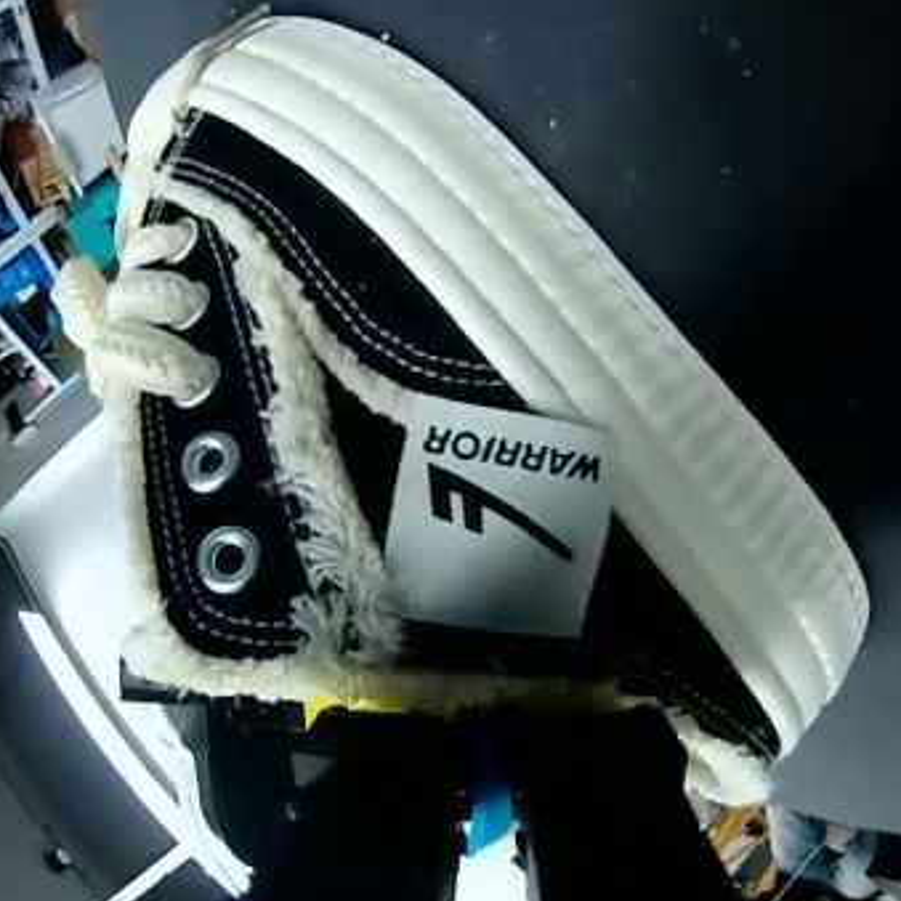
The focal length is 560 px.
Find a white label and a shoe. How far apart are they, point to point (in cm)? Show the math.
White label: pixel (500, 516), depth ≈ 8.1 cm
Shoe: pixel (352, 272), depth ≈ 9.4 cm
Offset across the image ≈ 4.8 cm
Depth offset = 9.4 - 8.1 = 1.3 cm
Total distance = √(offset across the image² + depth offset²) = √(4.8² + 1.3²) = 5.0 cm
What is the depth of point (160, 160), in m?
0.11
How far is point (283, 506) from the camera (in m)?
0.08
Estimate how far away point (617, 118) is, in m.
0.08
